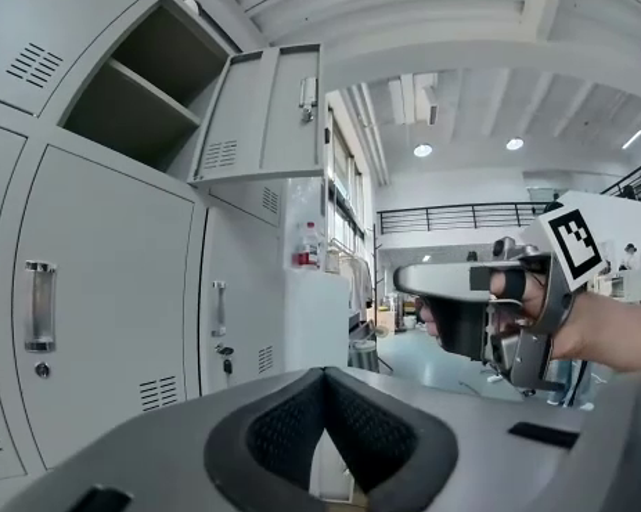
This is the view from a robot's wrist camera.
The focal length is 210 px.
1. What's the difference between how far the spot at pixel x=344, y=129 is and how far the spot at pixel x=287, y=115 is from the camera?
4.00 m
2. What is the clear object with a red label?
A plastic bottle.
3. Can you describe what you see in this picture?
I see a row of grey metal lockers on the left with one upper door open, my dark gripper fingers at the bottom, and a person's hand holding a gripper device on the right, in a bright room with a white ceiling and a railed balcony.
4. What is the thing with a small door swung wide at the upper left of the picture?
It is an open locker compartment with a shelf inside.
